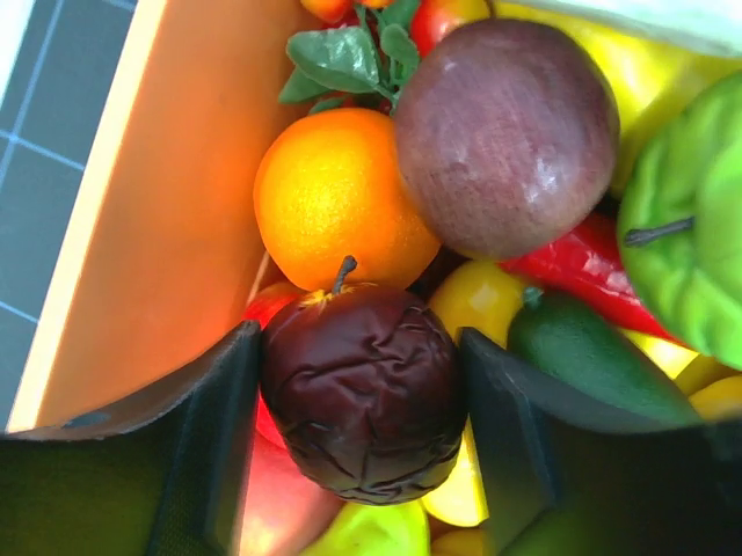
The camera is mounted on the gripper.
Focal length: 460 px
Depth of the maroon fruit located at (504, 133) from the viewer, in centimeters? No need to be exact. 10cm
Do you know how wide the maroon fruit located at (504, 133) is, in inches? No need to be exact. 2in
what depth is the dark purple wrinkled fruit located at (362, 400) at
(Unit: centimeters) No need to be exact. 11cm
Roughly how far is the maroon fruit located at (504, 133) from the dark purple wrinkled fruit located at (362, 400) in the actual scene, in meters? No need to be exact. 0.07m
